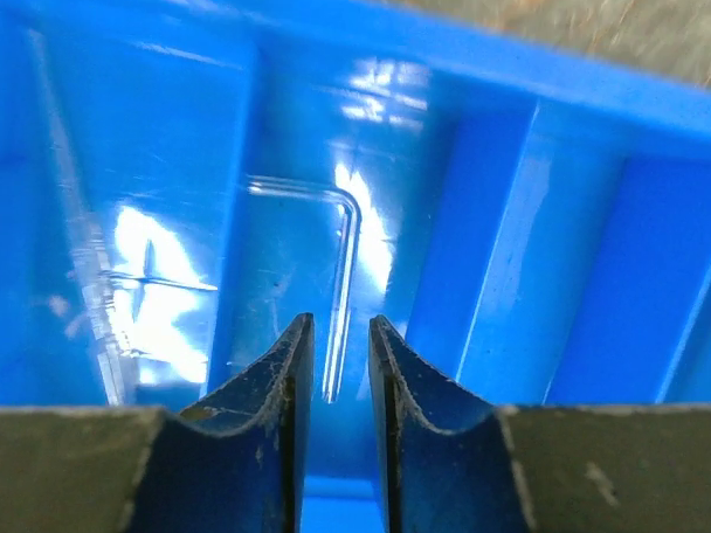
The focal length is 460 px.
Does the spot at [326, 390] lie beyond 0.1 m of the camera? yep
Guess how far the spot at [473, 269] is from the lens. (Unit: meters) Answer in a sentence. It's roughly 0.156 m from the lens.
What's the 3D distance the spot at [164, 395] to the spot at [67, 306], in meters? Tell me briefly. About 0.056 m, straight-line.
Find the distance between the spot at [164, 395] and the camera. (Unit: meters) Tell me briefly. Roughly 0.202 m from the viewpoint.
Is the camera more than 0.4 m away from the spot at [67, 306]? nope
